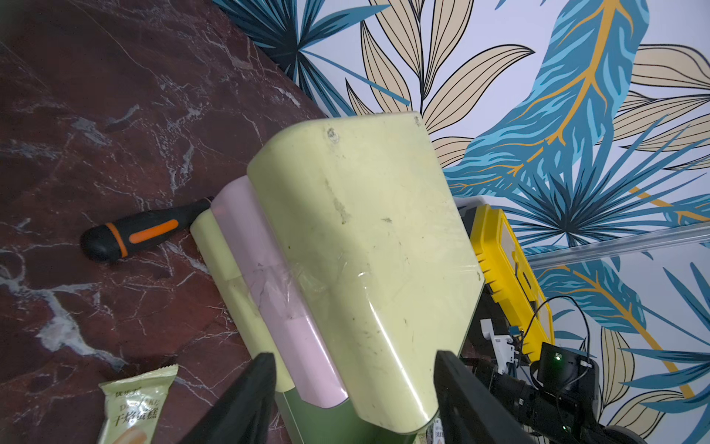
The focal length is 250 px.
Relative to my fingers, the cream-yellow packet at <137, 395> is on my left.
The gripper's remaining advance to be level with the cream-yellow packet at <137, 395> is 6.7 centimeters.
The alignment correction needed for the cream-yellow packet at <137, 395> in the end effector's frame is 19.1 centimeters to the left and 13.8 centimeters down.
